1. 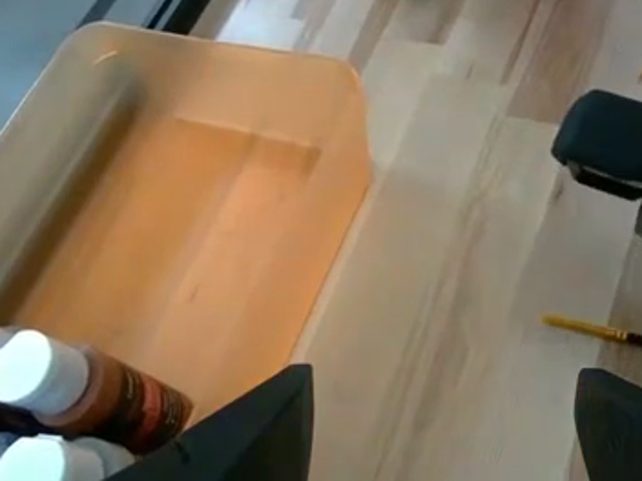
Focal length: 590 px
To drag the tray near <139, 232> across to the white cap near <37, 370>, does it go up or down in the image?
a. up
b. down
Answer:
b
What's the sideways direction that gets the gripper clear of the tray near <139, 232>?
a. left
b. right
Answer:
b
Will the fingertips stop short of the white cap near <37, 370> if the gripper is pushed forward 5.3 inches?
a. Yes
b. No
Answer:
b
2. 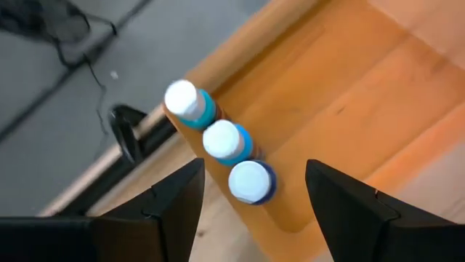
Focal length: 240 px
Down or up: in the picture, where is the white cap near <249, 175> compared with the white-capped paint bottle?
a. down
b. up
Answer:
a
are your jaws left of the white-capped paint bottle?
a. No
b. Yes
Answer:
a
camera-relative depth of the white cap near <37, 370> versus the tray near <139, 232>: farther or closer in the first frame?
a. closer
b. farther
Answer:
a
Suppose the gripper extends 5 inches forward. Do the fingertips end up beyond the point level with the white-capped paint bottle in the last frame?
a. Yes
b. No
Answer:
a
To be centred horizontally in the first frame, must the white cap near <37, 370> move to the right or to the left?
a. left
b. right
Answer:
b
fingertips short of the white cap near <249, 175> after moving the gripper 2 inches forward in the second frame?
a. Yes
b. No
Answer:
b
